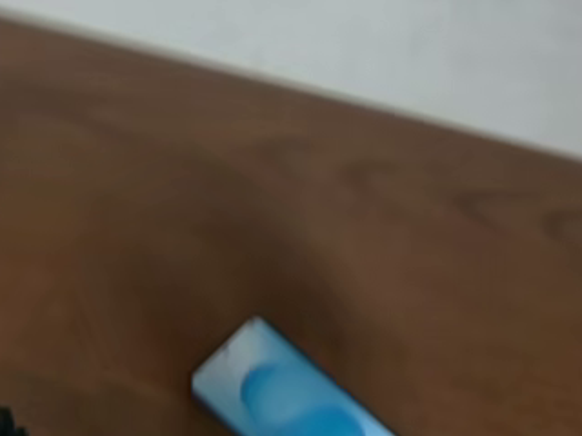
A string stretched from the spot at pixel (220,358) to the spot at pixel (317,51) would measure 312 mm.
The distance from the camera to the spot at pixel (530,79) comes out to 566 mm.
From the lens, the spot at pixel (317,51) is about 576 mm away.
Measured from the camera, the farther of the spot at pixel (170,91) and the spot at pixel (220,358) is the spot at pixel (170,91).
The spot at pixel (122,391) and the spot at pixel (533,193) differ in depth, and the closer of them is the spot at pixel (122,391).
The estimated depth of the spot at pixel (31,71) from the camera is 563 mm.
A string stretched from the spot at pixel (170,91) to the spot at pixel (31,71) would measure 127 mm.
